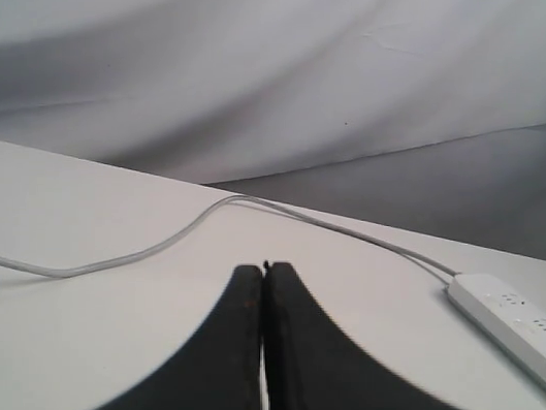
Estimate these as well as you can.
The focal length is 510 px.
So how far is the power strip at pixel <534, 326> from the spot at pixel <295, 10>?
A: 318 mm B: 604 mm C: 1149 mm
-> B
Is the spot at pixel <180, 334> located more distant from the camera compared to the spot at pixel <6, 55>?
A: Yes B: No
-> B
How far away does the power strip at pixel <534, 326> sit from the point where this was shot?
A: 120 mm B: 253 mm C: 533 mm D: 57 mm
-> C
Give me the range from the camera to the spot at pixel <452, 33>.
A: 1737 mm B: 891 mm
-> B
Estimate the camera's range to the spot at pixel <397, 167>.
A: 991 mm B: 2156 mm
-> A
